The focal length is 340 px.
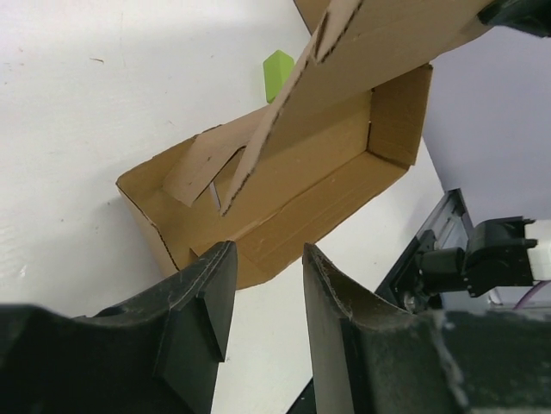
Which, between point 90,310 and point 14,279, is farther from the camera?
point 90,310

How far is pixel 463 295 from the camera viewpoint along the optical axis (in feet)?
1.950

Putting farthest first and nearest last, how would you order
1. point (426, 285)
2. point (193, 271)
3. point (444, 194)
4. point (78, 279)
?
point (444, 194), point (426, 285), point (78, 279), point (193, 271)

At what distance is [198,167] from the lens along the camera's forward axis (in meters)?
0.182

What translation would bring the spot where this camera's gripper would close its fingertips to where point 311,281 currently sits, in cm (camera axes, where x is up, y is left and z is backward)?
(-0.7, -1.5, 3.8)

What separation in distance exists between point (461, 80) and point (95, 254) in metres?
0.705

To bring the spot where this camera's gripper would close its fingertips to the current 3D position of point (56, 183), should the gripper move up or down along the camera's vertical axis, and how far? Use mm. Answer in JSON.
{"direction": "up", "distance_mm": 32}

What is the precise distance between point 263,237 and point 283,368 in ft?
0.372

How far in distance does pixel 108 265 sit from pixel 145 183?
58mm

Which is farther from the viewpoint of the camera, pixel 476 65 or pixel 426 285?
pixel 476 65

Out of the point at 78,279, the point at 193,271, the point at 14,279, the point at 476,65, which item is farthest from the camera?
the point at 476,65

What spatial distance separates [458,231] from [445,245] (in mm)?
104

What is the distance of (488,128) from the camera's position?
65.1cm

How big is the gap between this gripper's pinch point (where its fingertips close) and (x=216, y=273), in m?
0.046

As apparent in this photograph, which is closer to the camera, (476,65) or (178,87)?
(178,87)

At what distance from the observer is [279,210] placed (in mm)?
281

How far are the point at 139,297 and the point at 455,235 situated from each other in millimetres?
716

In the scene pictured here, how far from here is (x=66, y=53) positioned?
21.6cm

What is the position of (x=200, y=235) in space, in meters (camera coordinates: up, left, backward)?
(-0.018, 0.055, -0.236)

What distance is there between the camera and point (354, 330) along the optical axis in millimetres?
51

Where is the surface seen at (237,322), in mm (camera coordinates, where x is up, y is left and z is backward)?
(-86, 32, -260)

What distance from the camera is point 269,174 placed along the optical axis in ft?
0.843

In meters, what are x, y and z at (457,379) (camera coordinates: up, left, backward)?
(-0.015, -0.016, -0.030)

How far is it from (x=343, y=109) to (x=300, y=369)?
0.740 feet

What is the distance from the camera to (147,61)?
0.258 metres

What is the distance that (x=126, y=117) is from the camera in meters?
0.235

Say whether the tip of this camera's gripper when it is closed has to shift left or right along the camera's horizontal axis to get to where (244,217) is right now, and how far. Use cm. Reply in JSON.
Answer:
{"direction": "left", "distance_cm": 2.2}
